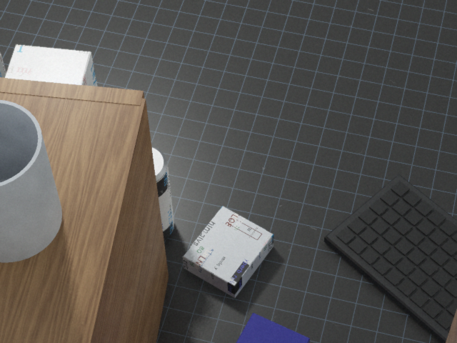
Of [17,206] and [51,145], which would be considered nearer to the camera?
[17,206]

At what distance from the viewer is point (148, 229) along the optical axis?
1084 millimetres

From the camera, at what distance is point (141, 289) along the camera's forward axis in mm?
1077

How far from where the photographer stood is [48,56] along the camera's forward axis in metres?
1.25

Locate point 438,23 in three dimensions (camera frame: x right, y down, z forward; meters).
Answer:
(0.285, -0.200, 1.483)

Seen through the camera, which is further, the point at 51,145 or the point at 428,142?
the point at 428,142

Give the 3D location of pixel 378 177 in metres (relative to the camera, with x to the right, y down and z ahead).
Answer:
(0.185, 0.007, 1.341)

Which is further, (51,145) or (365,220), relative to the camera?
(365,220)

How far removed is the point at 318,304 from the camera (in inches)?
48.93

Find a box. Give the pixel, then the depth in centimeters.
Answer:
(228, 251), 125.2 centimeters

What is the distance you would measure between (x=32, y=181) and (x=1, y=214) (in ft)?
0.12

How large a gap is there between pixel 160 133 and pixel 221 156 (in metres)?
0.09

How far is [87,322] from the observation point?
2.841ft

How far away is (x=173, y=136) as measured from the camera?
138.3cm

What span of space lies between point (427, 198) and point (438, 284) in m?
0.12

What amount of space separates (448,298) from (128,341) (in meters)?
0.39

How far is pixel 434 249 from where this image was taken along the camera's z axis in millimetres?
1262

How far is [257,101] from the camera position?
4.634ft
